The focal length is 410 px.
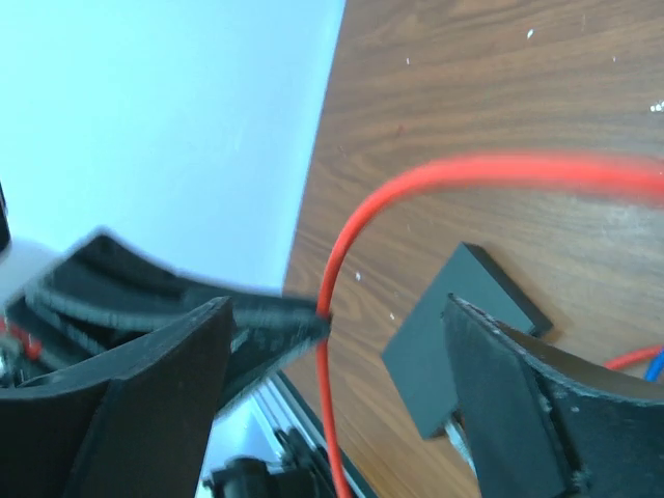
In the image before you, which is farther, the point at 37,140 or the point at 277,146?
the point at 277,146

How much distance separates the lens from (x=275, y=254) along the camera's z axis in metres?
0.750

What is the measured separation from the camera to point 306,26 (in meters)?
0.679

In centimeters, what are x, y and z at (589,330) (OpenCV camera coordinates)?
(17.7, 5.3, 28.6)

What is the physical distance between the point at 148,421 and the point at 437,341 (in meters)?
0.322

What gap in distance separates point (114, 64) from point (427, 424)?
61.5cm

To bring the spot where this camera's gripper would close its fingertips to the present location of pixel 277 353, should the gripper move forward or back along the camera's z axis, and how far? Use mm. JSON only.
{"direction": "forward", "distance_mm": 43}

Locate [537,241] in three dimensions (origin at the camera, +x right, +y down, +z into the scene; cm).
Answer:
(16.0, -1.1, 32.9)

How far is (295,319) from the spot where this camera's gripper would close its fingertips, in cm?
4.2

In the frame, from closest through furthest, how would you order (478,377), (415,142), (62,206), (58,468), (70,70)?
(58,468)
(478,377)
(415,142)
(70,70)
(62,206)

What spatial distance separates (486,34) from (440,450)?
1.341ft

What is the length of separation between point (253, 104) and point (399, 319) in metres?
0.437

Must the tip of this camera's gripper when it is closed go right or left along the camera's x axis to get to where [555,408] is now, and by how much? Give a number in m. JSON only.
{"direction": "right", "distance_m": 0.039}

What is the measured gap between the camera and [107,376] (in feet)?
0.253

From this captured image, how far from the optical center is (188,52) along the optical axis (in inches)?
23.95

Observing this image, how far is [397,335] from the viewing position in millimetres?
423

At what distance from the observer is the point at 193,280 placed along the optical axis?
20.0cm

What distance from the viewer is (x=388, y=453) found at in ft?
1.478

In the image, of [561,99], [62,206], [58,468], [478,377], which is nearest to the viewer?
[58,468]

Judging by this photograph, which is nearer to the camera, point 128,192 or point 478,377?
point 478,377

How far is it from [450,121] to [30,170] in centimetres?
55.8

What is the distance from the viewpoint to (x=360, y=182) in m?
0.564

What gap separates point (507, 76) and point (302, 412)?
52.3 cm

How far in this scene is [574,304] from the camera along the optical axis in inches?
11.75

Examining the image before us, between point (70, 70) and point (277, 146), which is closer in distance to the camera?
point (70, 70)

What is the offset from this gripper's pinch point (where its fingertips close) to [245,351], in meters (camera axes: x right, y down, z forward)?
(-0.043, 0.027, 0.041)

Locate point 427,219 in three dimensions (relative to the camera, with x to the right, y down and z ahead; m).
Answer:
(0.095, -0.039, 0.441)
